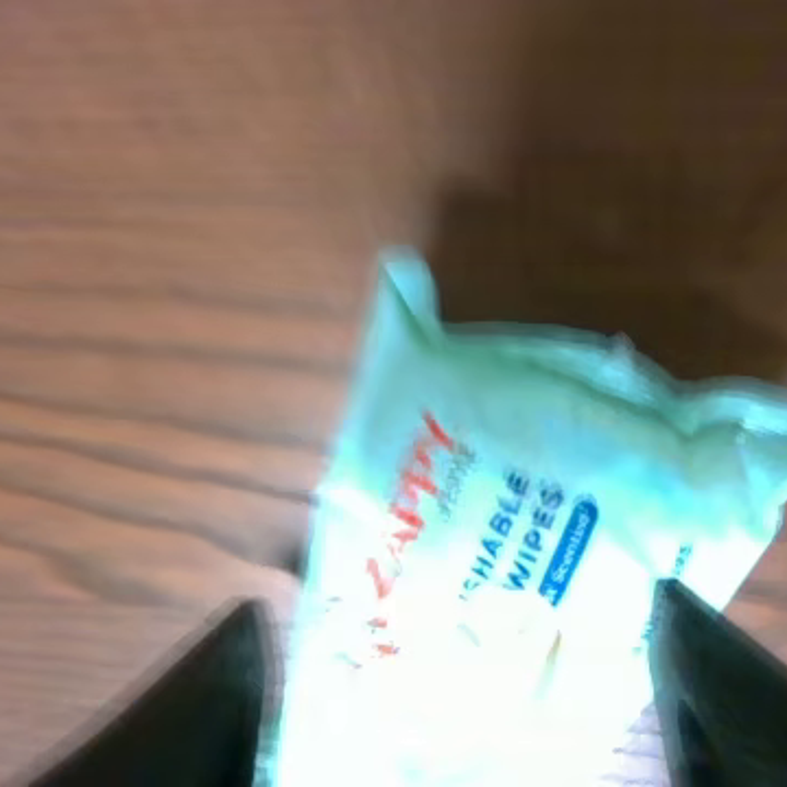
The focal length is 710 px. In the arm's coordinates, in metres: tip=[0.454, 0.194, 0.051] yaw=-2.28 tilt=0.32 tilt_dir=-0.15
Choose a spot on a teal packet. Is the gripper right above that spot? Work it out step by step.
Teal packet: at (547, 479)
Going straight down, the gripper lands at: (462, 587)
Gap right in the picture ≈ 0.013 m
Gap up in the picture ≈ 0.019 m
Picture right, in the arm's axes = (cos(yaw), sin(yaw)) = (cos(-2.28), sin(-2.28)) = (-0.651, -0.759)
Picture up, in the arm's axes = (-sin(yaw), cos(yaw)) = (0.759, -0.651)
Move = gap right × picture right + gap up × picture up = 0.013 × (-0.651, -0.759) + 0.019 × (0.759, -0.651) = (0.006, -0.022) m
Target = tip + move = (0.454, 0.194) + (0.006, -0.022) = (0.460, 0.172) m
Length of the move = √(0.006² + (-0.022)²) = 0.023 m
Lined up (within 0.02 m)? 0.023 ≥ 0.02, so no
